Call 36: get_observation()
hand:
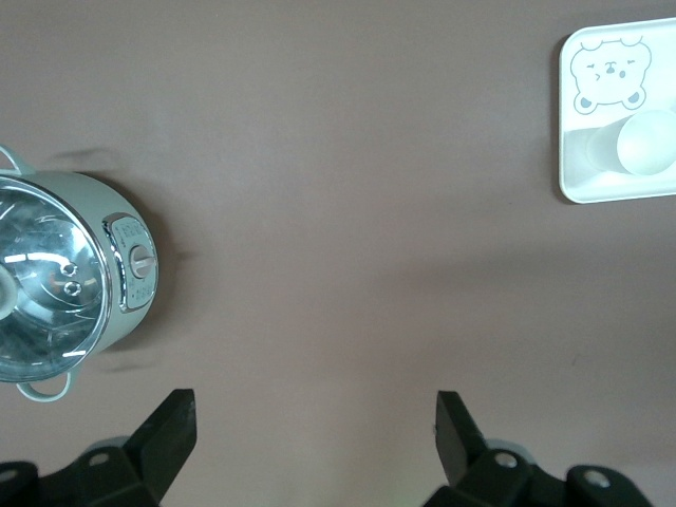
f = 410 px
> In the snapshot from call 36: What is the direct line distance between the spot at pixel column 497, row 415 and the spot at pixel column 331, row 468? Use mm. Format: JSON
{"estimate_mm": 271}
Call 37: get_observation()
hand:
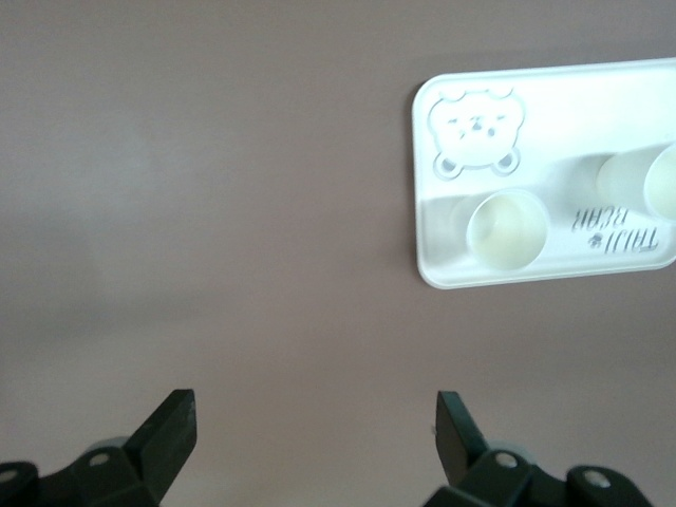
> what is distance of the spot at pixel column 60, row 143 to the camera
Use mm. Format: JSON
{"estimate_mm": 407}
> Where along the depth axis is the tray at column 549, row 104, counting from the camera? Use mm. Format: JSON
{"estimate_mm": 425}
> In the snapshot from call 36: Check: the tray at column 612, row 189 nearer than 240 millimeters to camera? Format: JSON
{"estimate": false}
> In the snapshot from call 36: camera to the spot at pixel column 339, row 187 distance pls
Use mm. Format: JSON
{"estimate_mm": 563}
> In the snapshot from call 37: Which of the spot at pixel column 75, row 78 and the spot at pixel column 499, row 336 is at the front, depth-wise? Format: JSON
{"estimate": "spot at pixel column 75, row 78"}
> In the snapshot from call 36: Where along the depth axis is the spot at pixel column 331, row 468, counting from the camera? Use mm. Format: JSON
{"estimate_mm": 643}
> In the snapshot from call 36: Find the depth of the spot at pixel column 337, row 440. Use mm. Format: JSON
{"estimate_mm": 634}
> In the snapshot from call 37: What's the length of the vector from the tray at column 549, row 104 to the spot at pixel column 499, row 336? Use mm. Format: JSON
{"estimate_mm": 260}
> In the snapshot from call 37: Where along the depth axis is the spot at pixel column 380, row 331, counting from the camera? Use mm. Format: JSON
{"estimate_mm": 471}
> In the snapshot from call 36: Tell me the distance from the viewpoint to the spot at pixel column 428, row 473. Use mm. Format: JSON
{"estimate_mm": 642}
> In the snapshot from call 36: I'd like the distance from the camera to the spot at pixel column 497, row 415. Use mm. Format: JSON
{"estimate_mm": 622}
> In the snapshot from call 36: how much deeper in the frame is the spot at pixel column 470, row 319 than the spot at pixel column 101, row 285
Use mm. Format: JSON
{"estimate_mm": 134}
